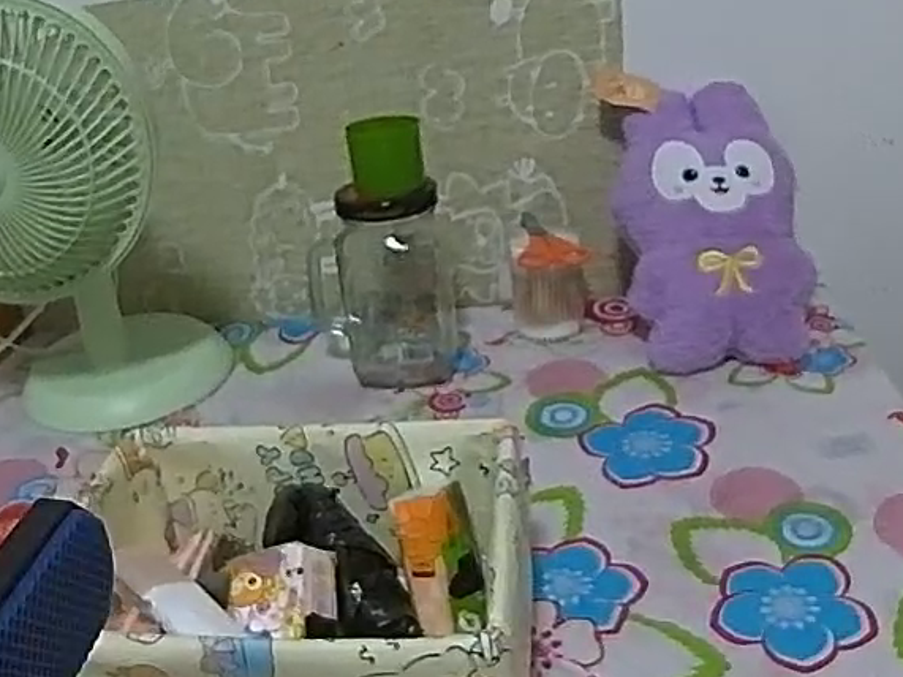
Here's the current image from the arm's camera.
Prompt: In the camera view, does sliding the purple plush bunny located at (715, 228) away from the green desk fan located at (13, 195) mean moving it right or left? Return JSON.
Response: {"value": "right"}

Prompt: Sweeping your eyes right to left across the picture, which one do you see second, the green desk fan located at (13, 195) or the purple plush bunny located at (715, 228)? Return JSON.
Response: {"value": "the green desk fan"}

